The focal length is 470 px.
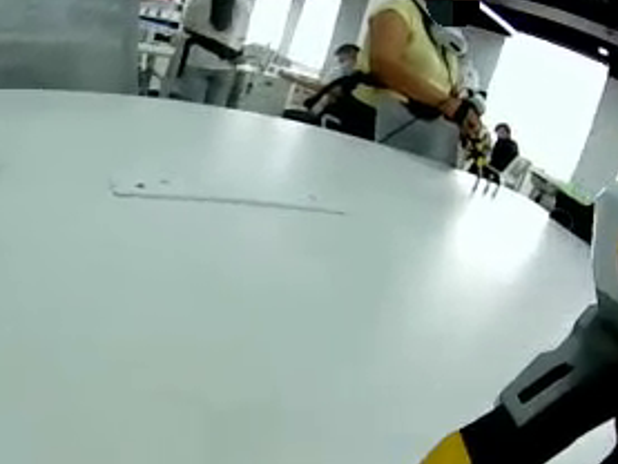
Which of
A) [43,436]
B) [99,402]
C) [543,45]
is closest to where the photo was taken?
[43,436]

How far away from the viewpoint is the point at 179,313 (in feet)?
1.000

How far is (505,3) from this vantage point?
192.64 inches

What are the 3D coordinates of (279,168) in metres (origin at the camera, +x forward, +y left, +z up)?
(0.753, 0.044, 0.102)

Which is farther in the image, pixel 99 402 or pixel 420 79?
pixel 420 79

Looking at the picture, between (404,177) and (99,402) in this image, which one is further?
(404,177)

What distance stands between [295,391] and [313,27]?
7173 mm

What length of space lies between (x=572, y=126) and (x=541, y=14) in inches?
51.99

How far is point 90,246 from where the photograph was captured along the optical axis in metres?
0.347

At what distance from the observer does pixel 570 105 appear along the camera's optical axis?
485.5 centimetres

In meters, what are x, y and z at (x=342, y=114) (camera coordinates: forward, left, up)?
(1.675, -0.132, 0.424)

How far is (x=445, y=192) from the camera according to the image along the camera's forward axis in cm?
112.7

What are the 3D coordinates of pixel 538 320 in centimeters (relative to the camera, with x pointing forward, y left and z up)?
(57.9, -31.5, -9.8)

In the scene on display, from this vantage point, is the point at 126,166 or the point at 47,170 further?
the point at 126,166

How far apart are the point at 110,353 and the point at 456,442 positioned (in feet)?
0.628

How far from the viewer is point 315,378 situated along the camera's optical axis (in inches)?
11.56

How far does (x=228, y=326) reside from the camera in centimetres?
31.0

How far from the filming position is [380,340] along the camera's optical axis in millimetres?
368

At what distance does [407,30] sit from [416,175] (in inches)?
22.41

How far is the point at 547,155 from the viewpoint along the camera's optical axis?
5.165 m

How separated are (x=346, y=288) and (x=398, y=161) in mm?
927

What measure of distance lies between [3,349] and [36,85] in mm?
970

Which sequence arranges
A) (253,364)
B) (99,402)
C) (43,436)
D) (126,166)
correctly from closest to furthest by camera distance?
(43,436)
(99,402)
(253,364)
(126,166)
